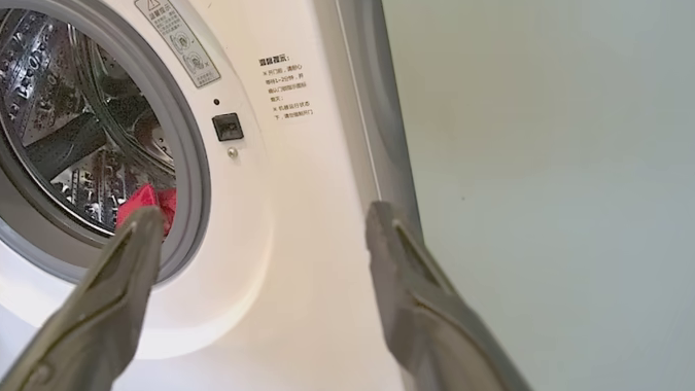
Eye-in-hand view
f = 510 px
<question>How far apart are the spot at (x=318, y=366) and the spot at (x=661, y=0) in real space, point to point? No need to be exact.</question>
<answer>Around 0.39m</answer>
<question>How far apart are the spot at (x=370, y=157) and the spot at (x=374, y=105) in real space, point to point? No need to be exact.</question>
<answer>Around 0.04m</answer>
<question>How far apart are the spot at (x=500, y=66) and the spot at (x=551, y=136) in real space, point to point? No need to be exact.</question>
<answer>Around 0.06m</answer>
